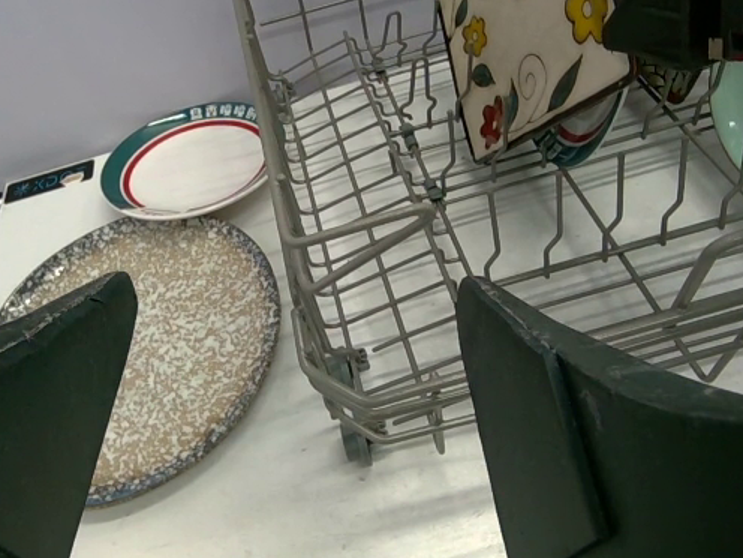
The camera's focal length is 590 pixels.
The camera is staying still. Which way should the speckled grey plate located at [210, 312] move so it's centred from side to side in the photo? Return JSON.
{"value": "right"}

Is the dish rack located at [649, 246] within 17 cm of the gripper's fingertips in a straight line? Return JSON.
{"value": false}

